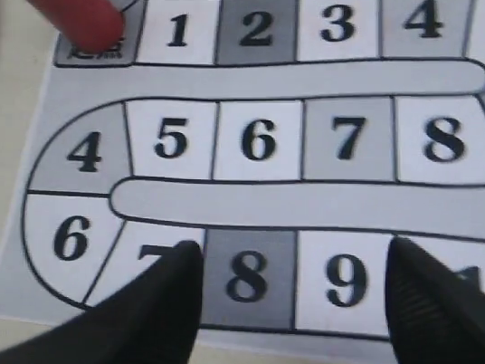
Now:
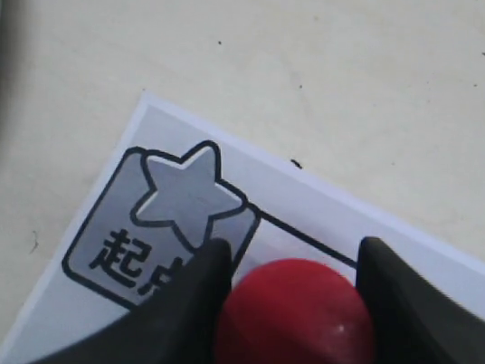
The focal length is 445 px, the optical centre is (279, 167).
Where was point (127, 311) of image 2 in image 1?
[99, 70]
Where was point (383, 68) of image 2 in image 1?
out of view
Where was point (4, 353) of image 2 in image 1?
[42, 115]
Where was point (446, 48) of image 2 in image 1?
out of view
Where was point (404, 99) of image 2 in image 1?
out of view
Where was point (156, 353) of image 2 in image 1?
on the gripper
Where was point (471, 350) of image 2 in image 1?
on the gripper
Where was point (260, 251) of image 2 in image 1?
[159, 15]
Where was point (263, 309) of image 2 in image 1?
out of view
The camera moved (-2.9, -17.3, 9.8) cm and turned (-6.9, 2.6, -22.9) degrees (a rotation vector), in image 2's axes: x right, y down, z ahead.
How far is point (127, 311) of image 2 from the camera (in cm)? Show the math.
Same point in image 1: (99, 70)
Lens distortion: small
Corrected for the turn = (99, 70) rotated by (6.9, -2.6, 22.9) degrees = (134, -60)
Disparity in y = -60 - 311 = -371 px
Pixels from centre = -60 - 167 = -227 px
Depth = (focal length * move down - pixels from centre * move ahead) / disparity = (445 * (-17.3) - (-227) * 9.8) / (-371) = (-7698.5 - (-2224.6)) / (-371) = -5473.9 / (-371) = 14.8 cm
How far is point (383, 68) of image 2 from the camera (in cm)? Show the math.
Same point in image 1: out of view, so can't triangulate
Depth ≈ 16.7 cm
